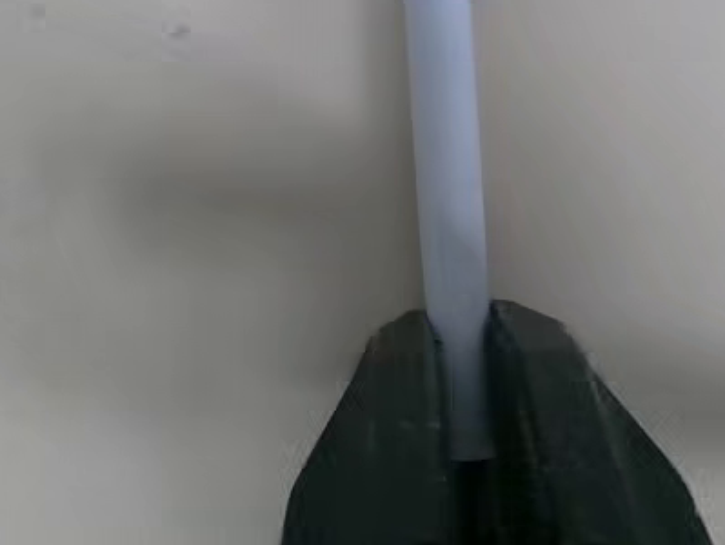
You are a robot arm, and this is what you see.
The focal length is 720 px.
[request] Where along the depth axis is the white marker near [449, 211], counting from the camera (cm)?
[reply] 9.1
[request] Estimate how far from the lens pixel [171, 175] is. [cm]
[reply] 10.5
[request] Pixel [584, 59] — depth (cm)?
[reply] 10.6
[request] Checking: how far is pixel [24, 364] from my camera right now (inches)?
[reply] 4.2
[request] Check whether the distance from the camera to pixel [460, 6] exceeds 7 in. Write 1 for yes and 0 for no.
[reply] 0
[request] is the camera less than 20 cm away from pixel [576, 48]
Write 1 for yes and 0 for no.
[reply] 1
